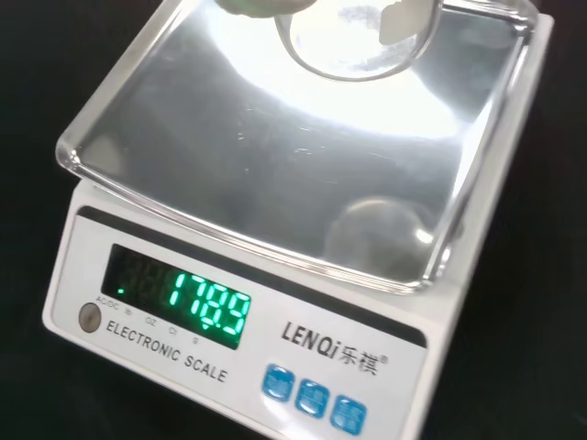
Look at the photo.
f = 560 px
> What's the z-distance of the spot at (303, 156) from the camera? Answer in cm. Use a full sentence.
Seen from the camera, the spot at (303, 156) lies at a depth of 24.9 cm.
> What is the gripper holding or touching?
It isn't clear whether the gripper is holding anything, though a round, shiny object is partly visible at the top edge.
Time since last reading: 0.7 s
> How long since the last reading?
0.7 s
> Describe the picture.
A white electronic scale with a shiny metal tray, a lit green display and blue buttons sits on a dark surface, with a round, shiny object partly visible at the top.
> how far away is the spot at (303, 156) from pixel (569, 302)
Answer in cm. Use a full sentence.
The estimated distance from the spot at (303, 156) to pixel (569, 302) is 14.5 cm.
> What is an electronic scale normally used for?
It is used to measure how much things weigh.
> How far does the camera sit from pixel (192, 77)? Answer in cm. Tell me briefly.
The distance between the lens and pixel (192, 77) is 27.8 cm.
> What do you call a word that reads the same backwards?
A palindrome
